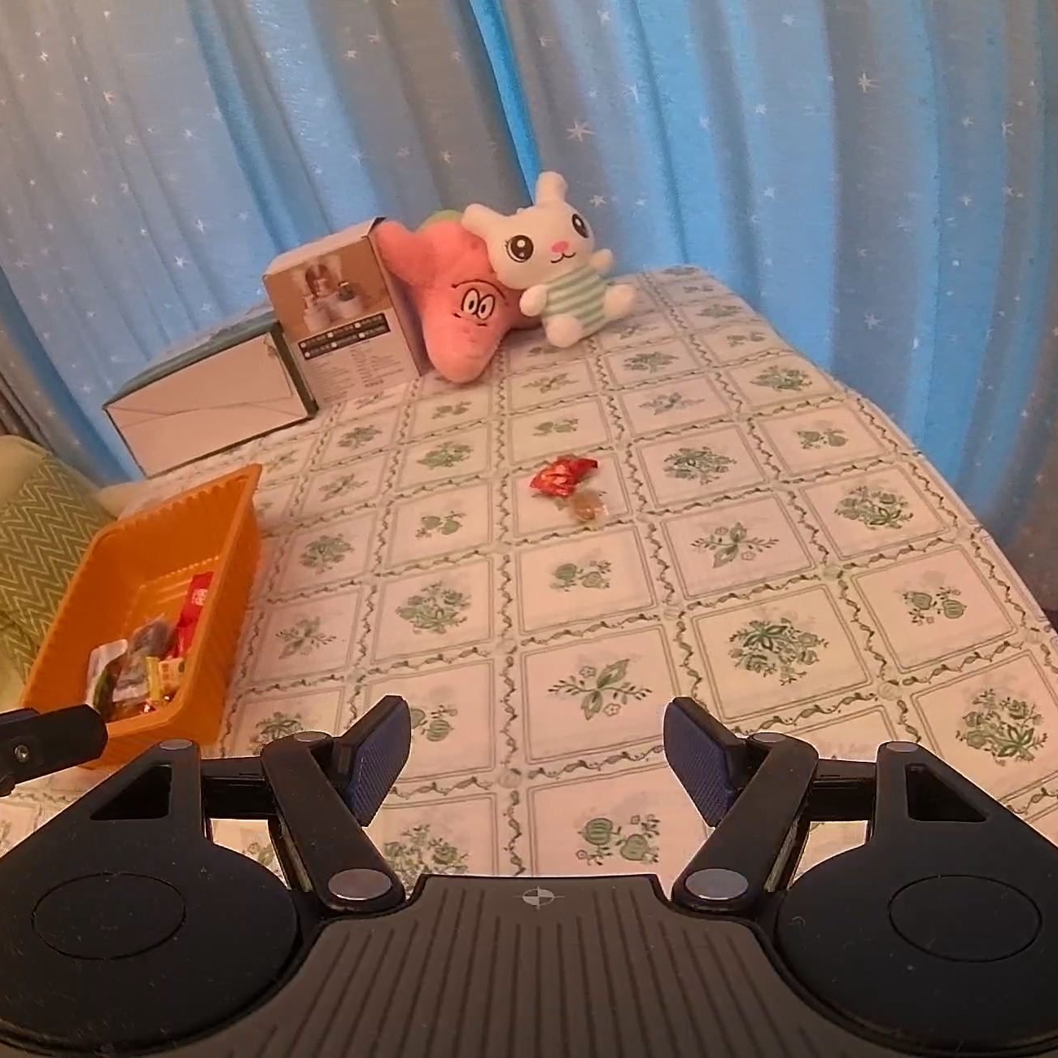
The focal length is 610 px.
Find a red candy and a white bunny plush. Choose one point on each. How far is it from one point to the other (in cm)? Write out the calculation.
Red candy: pixel (559, 479), depth ≈ 45.3 cm
White bunny plush: pixel (540, 247), depth ≈ 57.2 cm
Offset in the image plane ≈ 26.4 cm
Depth offset = 57.2 − 45.3 = 11.9 cm
Total distance = √(offset in the image plane² + depth offset²) = √(26.4² + 11.9²) = 29.0 cm
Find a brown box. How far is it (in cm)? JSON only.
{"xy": [346, 317], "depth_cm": 62.5}
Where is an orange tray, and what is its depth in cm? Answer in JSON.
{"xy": [138, 567], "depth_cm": 52.1}
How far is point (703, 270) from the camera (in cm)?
74.4
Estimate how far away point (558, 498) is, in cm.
45.7
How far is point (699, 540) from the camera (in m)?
0.39
